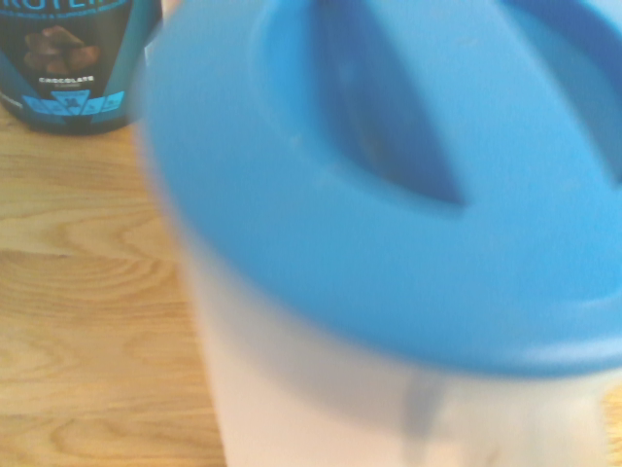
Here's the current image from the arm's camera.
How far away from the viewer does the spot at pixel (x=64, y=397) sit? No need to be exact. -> About 0.33 metres from the camera.
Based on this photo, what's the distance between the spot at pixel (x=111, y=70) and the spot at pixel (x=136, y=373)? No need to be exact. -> Close to 0.21 metres.
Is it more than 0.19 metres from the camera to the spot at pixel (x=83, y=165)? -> yes
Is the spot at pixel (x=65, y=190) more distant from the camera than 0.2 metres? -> yes
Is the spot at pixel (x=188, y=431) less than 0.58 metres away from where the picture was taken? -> yes
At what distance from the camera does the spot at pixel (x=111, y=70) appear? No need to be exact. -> Estimated at 0.40 metres.
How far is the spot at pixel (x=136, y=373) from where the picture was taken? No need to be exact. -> Somewhere near 0.34 metres.
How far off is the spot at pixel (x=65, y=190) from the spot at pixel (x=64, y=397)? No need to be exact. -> roughly 0.15 metres
